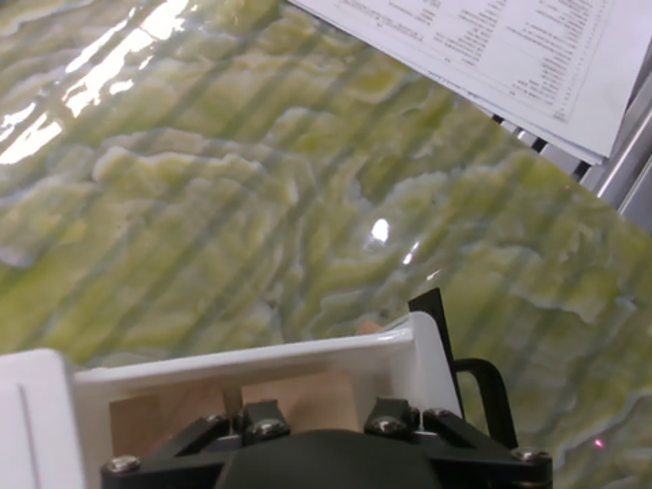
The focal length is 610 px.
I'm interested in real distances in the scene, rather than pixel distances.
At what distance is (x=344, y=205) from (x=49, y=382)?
11.07 inches

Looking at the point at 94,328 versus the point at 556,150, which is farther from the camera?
the point at 556,150

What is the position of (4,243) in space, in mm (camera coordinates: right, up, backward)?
(-219, 1, -427)

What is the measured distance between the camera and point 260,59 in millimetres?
489

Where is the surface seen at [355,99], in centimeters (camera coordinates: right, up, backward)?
(2.3, 11.6, -49.1)

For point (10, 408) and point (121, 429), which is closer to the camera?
point (10, 408)

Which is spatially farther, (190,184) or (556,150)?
(556,150)

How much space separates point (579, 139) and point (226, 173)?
0.955 ft

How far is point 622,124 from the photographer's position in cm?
51.8

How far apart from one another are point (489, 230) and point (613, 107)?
6.48 inches

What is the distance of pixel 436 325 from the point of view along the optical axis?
25.4cm

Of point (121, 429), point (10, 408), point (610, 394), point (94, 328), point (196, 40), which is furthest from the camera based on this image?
point (196, 40)

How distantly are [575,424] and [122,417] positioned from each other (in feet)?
1.066

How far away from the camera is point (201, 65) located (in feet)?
1.579

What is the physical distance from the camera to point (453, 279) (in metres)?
0.460

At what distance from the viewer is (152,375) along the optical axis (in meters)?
0.239

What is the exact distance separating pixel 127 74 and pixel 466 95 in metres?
0.270

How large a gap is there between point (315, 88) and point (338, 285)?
16.0cm

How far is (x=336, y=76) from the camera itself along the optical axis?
493 mm

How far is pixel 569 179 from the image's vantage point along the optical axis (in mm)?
495

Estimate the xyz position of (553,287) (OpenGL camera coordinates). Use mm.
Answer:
(174, -33, -468)

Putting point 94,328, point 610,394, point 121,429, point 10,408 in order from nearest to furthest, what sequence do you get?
point 10,408 → point 121,429 → point 94,328 → point 610,394

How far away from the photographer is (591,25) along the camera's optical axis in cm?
54.2
